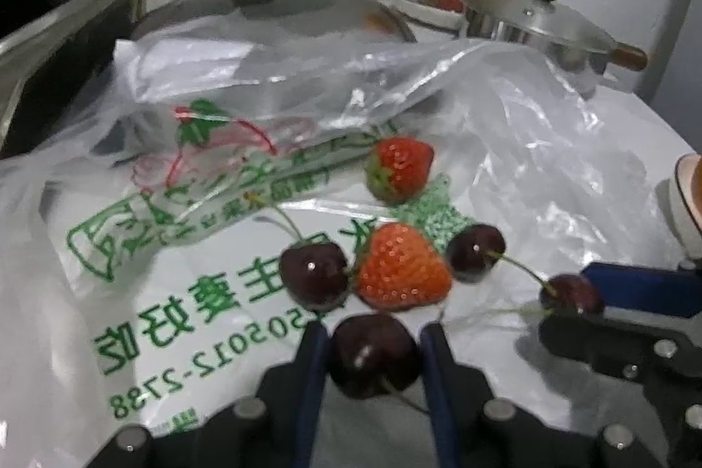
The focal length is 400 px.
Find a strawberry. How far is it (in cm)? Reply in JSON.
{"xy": [404, 272], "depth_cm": 14.6}
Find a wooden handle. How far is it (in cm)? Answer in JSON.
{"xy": [626, 55], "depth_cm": 33.7}
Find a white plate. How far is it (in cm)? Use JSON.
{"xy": [691, 228], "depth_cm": 17.9}
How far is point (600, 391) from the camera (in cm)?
14.3
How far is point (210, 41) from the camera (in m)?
0.169
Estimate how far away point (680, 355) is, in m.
0.083
